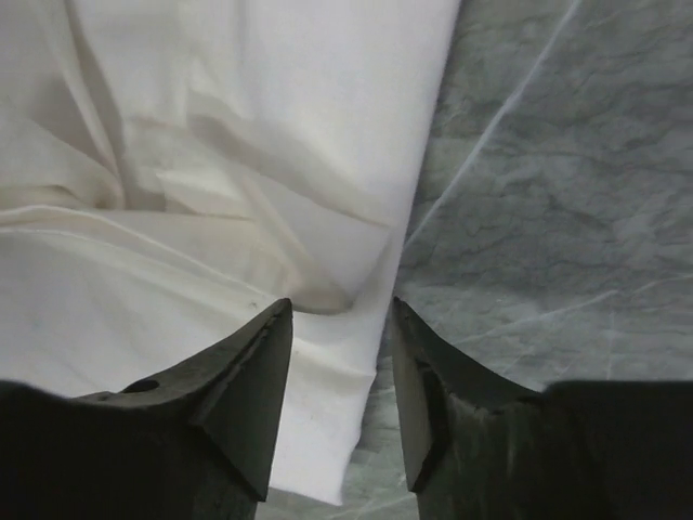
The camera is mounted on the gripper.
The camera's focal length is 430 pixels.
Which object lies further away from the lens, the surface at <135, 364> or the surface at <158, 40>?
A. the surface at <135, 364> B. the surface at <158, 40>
A
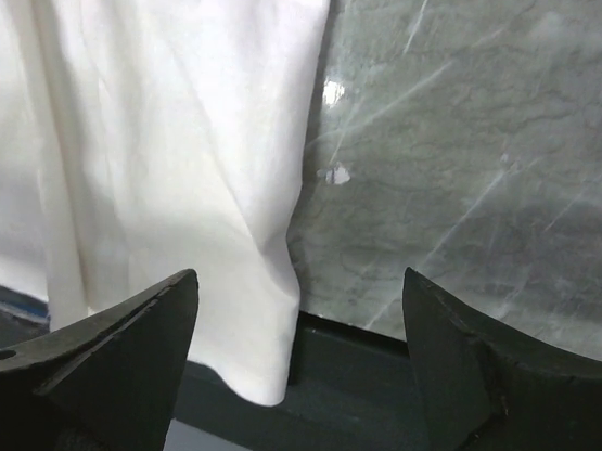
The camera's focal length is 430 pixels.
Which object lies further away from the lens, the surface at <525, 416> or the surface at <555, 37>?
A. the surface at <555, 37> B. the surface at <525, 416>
A
